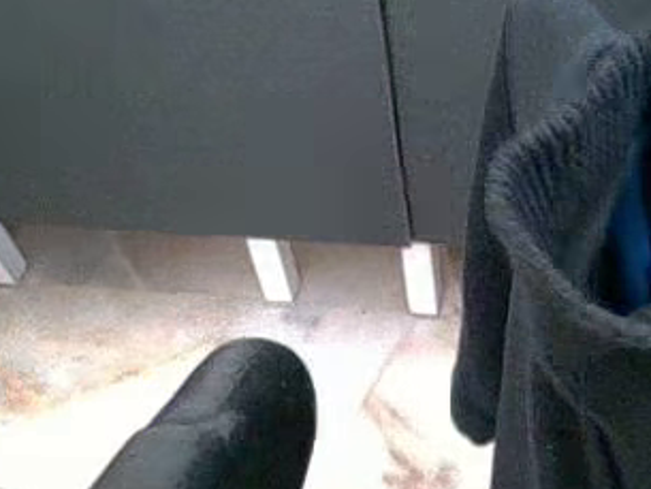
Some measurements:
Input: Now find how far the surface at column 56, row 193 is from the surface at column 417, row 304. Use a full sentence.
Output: The surface at column 56, row 193 lies at a distance from the surface at column 417, row 304 of about 17.1in.
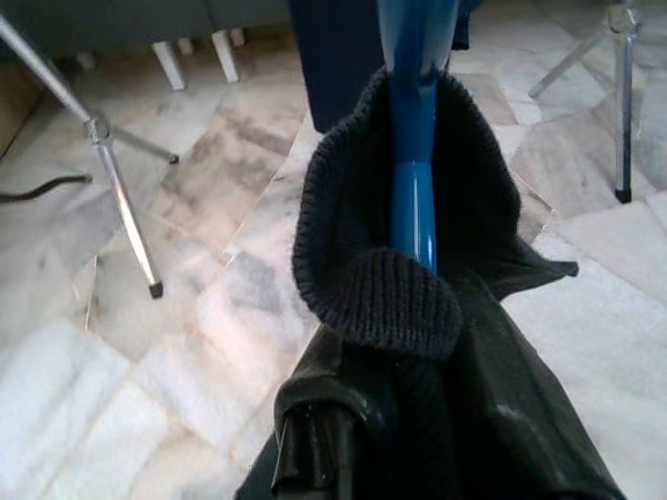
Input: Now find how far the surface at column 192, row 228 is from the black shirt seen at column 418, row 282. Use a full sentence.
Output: The surface at column 192, row 228 lies at a distance from the black shirt seen at column 418, row 282 of about 42.7in.
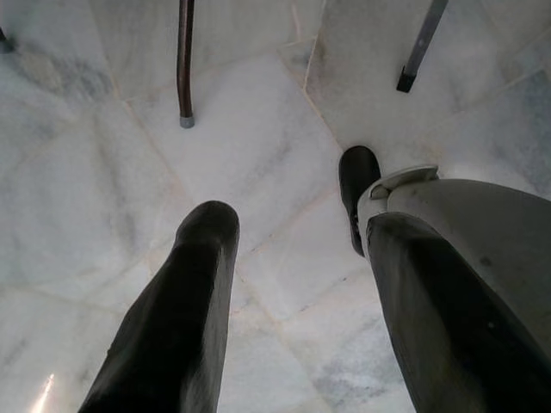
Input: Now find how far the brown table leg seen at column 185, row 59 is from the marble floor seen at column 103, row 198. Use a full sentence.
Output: The brown table leg seen at column 185, row 59 lies at a distance from the marble floor seen at column 103, row 198 of about 13.1in.
